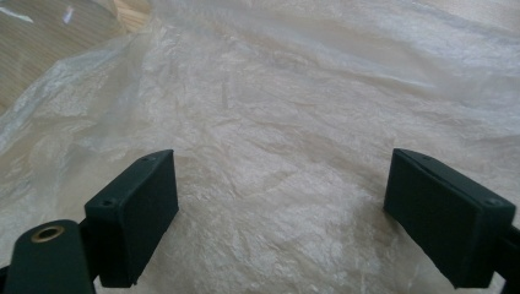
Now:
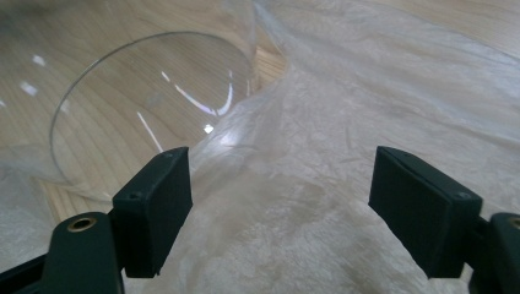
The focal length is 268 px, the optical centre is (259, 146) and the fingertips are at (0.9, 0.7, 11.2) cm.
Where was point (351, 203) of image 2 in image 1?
[232, 173]
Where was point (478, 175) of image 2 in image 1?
[362, 121]
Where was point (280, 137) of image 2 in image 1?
[139, 105]
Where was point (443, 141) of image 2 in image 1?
[326, 89]
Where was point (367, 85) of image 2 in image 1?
[247, 37]
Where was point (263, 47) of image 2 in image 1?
[124, 1]
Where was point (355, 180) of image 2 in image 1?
[234, 145]
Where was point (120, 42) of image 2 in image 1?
out of view
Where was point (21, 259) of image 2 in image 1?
out of view
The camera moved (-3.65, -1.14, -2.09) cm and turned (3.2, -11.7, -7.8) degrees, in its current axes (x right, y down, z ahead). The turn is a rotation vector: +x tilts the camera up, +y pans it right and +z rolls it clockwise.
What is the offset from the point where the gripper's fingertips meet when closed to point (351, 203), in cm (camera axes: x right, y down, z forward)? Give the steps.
Same point in image 1: (232, 173)
Lens distortion: small
Corrected for the turn = (232, 173) rotated by (-3.2, 11.7, 7.8) degrees = (282, 188)
Disparity in x = 282 - 351 = -69 px
Pixels from centre = 282 - 259 = 23 px
Depth = (focal length * move right - pixels from centre * move ahead) / disparity = (268 * (-3.65) - 23 * (-2.09)) / (-69) = (-978.2 - (-48.07)) / (-69) = -930.13 / (-69) = 13.5 cm
Right of the camera = (x - centre x) * depth / focal length = (351 - 259) * 13.5 / 268 = 4.6 cm
Down from the camera = (y - centre y) * depth / focal length = (203 - 146) * 13.5 / 268 = 2.9 cm
Offset = (right, down, depth) - fingertips = (4.6, 2.9, 13.5) - (0.9, 0.7, 11.2) = (3.7, 2.2, 2.3) cm
Is that point where the fingertips would close? no
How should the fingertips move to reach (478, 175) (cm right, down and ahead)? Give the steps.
Same point in image 1: (362, 121)
Lens distortion: small
Corrected for the turn = (362, 121) rotated by (-3.2, 11.7, 7.8) degrees = (432, 154)
Disparity in x = 432 - 478 = -46 px
Pixels from centre = 432 - 259 = 173 px
Depth = (focal length * move right - pixels from centre * move ahead) / disparity = (268 * (-3.65) - 173 * (-2.09)) / (-46) = (-978.2 - (-361.57)) / (-46) = -616.63 / (-46) = 13.4 cm
Right of the camera: about 11.1 cm
Down from the camera: about 1.5 cm
Offset = (right, down, depth) - fingertips = (11.1, 1.5, 13.4) - (0.9, 0.7, 11.2) = (10.2, 0.8, 2.2) cm
Is that point where the fingertips would close? no
